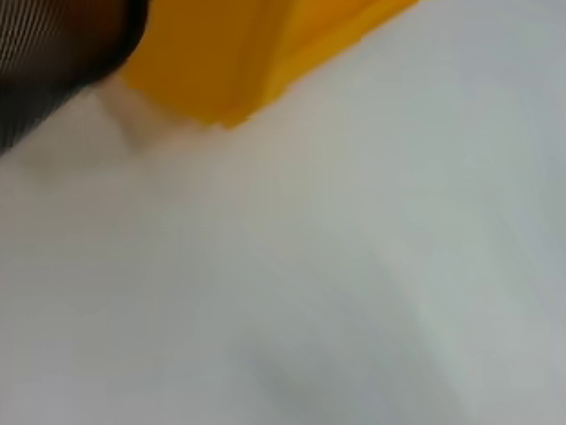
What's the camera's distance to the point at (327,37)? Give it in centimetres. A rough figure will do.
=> Roughly 38 centimetres from the viewpoint.
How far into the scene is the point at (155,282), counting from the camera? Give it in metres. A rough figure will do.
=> Depth: 0.37 metres.
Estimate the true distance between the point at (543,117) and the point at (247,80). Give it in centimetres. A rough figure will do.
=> Straight line: 28 centimetres.
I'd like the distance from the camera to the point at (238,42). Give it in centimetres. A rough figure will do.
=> It's roughly 34 centimetres from the lens.
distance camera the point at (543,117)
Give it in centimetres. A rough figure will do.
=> Maybe 59 centimetres.
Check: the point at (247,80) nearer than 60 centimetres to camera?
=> yes
